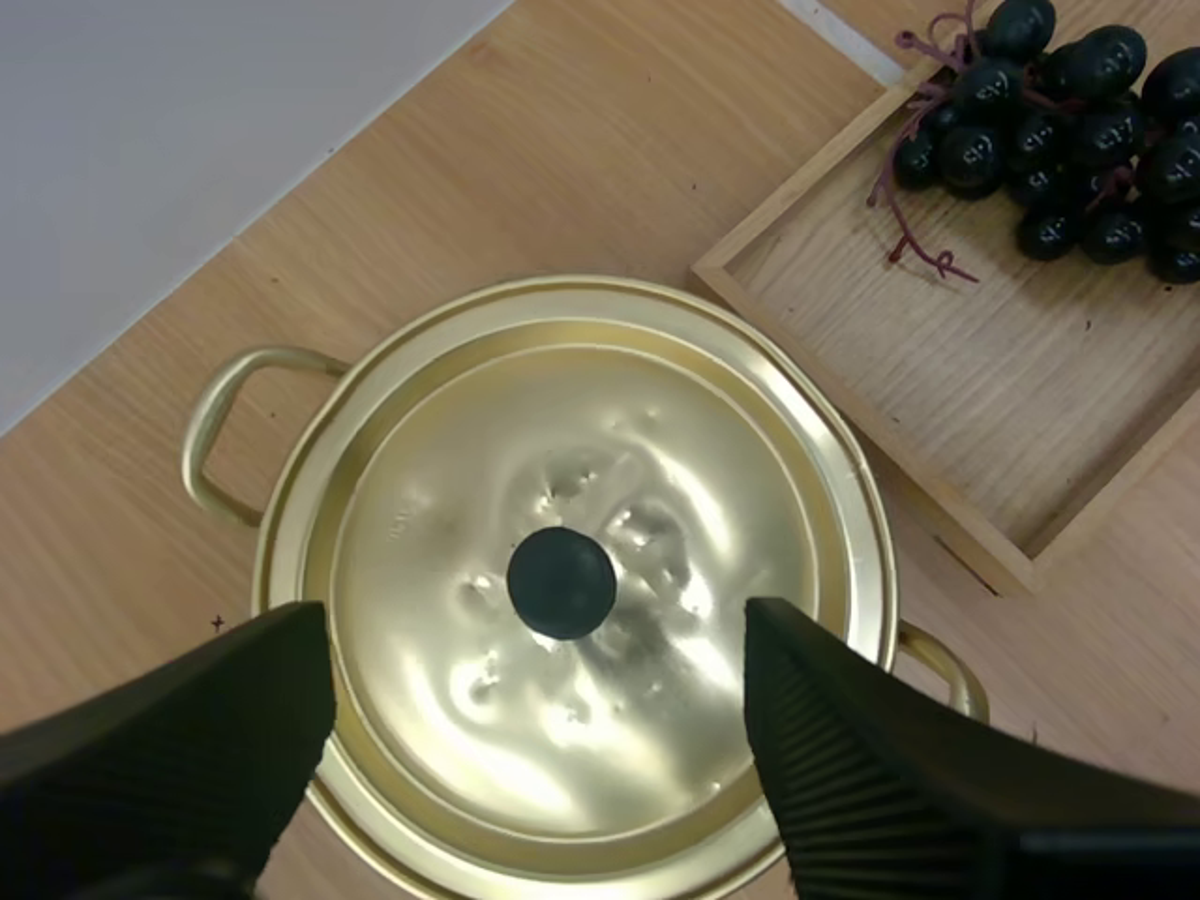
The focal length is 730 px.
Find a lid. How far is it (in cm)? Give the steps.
Location: (539, 501)
Edge pixels: (257, 588), (893, 588)
Size in pixels = 893 - 257 = 636 px
Actual size ≈ 17.0 cm
Distance = focal length · actual size / size in pixels = 730 · 17.0 / 636 = 19.5 cm
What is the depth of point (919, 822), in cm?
6.1
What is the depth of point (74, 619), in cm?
27.1
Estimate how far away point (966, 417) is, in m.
0.264
